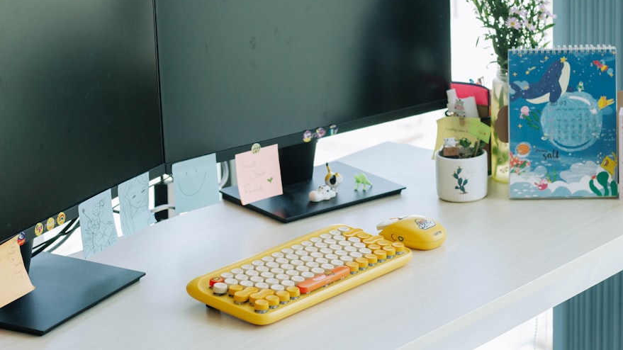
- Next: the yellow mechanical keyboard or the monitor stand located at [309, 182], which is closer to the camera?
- The yellow mechanical keyboard
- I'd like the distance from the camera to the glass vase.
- 2.11 m
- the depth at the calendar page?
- 2.01 m
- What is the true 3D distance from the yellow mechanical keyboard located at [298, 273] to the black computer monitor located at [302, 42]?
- 0.39 m
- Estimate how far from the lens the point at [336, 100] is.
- 2.02 m
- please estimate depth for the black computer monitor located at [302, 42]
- 1.97 m
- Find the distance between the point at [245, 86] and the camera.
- 1.92 m
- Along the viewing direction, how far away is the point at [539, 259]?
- 1.81 m
